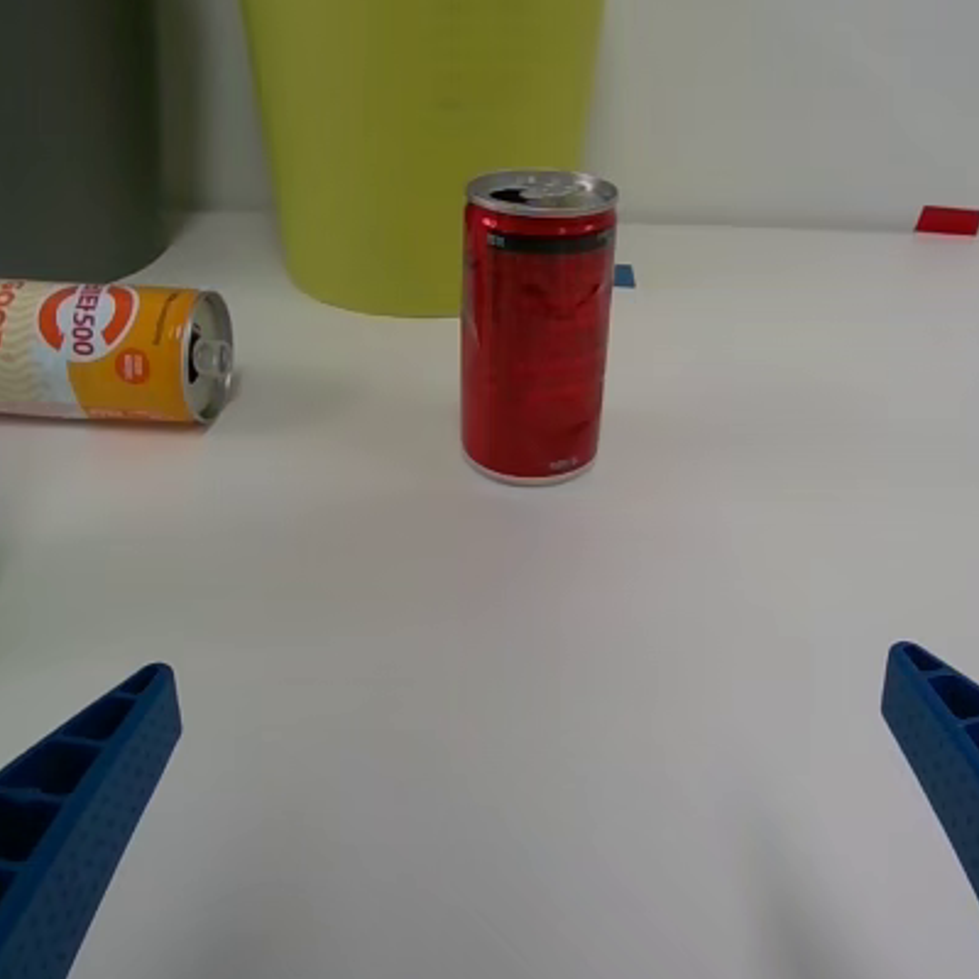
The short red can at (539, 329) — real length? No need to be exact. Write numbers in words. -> Eleven centimetres.
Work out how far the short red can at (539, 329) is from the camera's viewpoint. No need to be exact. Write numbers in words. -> Thirty-two centimetres.
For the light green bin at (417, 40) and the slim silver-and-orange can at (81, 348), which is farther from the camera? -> The light green bin.
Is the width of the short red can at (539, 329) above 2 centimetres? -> Yes.
